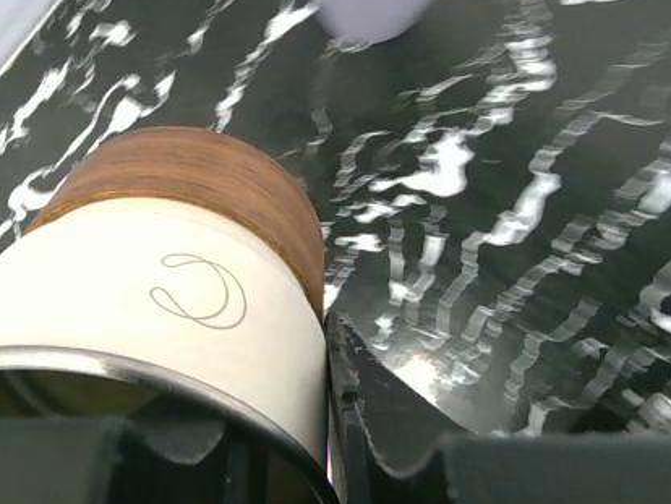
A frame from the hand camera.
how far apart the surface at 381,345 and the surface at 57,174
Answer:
Best guess: 214 mm.
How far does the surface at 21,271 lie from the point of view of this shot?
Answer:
96 mm or so.
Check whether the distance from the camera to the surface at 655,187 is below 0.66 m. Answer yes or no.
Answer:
yes
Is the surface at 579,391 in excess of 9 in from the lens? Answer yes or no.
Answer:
yes
